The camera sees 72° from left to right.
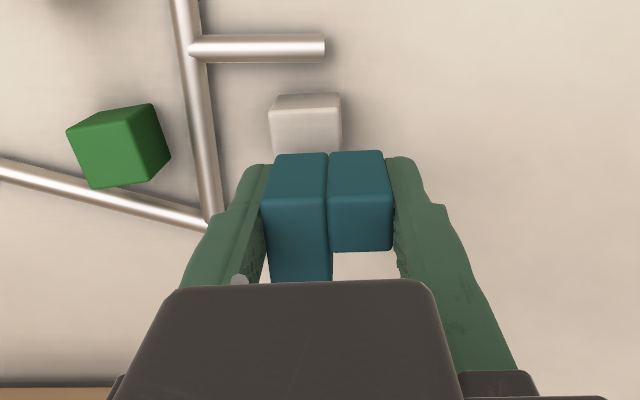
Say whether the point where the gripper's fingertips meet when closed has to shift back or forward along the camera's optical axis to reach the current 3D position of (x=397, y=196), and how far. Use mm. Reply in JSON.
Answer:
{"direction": "back", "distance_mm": 33}

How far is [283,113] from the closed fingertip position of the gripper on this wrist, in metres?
0.04

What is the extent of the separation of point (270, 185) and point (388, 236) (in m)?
0.04

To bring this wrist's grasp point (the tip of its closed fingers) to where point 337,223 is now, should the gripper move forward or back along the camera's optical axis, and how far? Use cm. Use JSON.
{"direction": "back", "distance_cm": 3.6}

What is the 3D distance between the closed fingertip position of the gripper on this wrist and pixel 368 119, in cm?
5.7

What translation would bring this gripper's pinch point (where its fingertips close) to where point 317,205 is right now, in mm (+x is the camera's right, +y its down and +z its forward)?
(-5, 9, -39)

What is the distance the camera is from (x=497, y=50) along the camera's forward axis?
19.4 cm

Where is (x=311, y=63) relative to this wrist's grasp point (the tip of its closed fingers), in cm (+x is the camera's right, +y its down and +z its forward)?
(-0.8, -5.5, 3.3)

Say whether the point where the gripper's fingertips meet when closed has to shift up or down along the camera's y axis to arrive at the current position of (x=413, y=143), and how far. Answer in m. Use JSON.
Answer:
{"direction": "up", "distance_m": 0.020}

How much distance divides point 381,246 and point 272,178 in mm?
41

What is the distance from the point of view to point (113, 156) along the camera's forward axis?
195 mm

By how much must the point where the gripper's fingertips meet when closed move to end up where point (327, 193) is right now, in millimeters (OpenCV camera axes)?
(-2, 6, -35)

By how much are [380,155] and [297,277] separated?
0.171ft

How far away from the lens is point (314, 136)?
18.6 cm

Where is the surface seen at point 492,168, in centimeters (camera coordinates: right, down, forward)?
(8.6, -1.6, 22.0)

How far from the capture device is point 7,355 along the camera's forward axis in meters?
0.30

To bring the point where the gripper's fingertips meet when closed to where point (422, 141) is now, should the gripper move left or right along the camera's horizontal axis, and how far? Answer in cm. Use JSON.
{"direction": "right", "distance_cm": 4.6}

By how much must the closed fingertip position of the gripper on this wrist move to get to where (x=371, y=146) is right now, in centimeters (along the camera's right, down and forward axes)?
(2.2, -1.9, 4.9)

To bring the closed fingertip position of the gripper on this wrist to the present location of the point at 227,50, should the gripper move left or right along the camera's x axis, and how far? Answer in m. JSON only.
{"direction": "left", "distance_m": 0.044}

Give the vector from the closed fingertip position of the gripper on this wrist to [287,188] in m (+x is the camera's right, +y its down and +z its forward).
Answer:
(-0.014, 0.004, -0.032)
